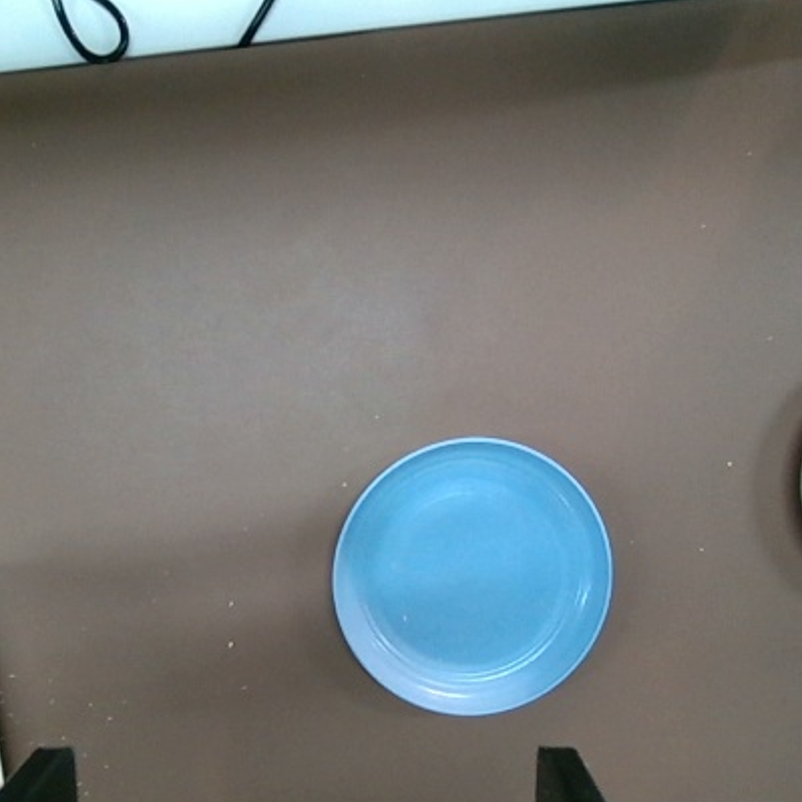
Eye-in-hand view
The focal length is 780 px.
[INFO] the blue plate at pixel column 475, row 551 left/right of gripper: Right
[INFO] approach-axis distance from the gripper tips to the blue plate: 397 mm
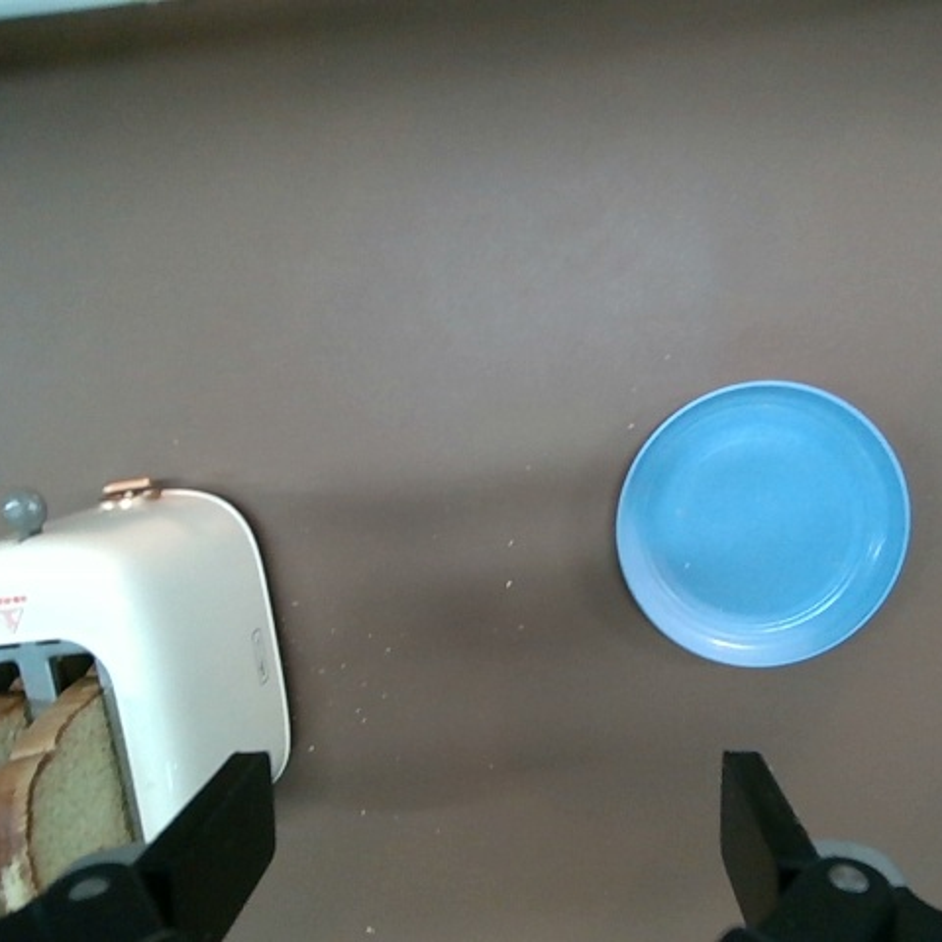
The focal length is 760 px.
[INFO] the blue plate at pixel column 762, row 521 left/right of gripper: Right
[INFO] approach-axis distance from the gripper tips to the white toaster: 239 mm
